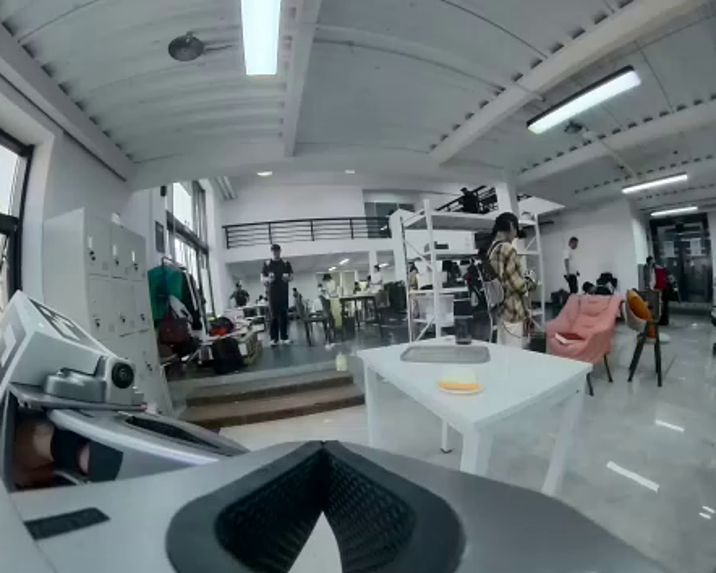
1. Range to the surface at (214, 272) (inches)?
200.3 in
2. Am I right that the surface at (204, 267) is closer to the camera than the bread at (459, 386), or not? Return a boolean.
false
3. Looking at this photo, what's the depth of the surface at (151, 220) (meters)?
2.752 m
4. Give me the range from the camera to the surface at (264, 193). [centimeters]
550.9 cm
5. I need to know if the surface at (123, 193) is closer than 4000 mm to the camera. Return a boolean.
true
